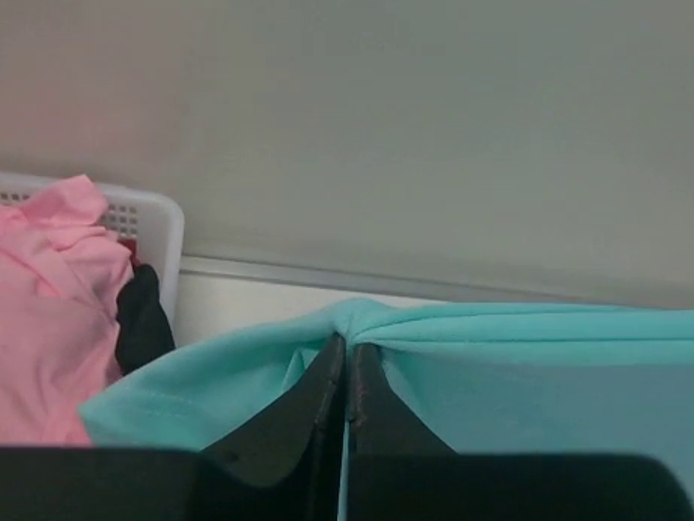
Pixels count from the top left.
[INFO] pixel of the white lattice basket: [151, 213]
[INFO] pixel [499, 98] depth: 55.8 centimetres
